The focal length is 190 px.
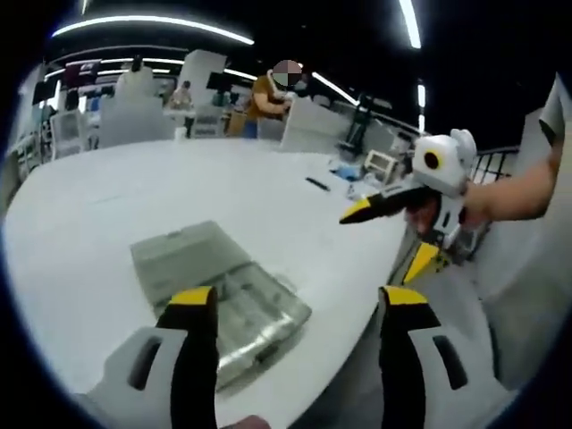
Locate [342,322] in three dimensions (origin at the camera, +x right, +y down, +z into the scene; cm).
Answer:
(7.6, 18.0, 25.3)

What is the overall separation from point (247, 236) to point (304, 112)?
1.064 metres

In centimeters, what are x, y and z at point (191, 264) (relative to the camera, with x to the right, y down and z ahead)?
(-15.7, 8.7, 25.0)

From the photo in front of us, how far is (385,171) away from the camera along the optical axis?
1172 mm

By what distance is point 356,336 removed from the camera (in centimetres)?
23.1

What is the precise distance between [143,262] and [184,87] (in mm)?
3795

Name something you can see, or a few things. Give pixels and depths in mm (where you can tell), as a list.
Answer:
- white round table [134,188]: 392 mm
- clear plastic compartment box [223,286]
- black pen [317,184]: 773 mm

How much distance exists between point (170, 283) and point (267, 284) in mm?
137

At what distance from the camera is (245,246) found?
13.91 inches

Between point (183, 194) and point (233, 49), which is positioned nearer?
point (183, 194)

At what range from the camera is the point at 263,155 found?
0.986 meters

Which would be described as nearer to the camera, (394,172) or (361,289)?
(361,289)

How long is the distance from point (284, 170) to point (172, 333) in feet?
2.711

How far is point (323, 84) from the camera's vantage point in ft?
13.220

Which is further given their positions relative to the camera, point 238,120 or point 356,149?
point 238,120

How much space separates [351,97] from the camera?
412.1 centimetres

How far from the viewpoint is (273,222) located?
1.483ft

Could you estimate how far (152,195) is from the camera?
39.4cm
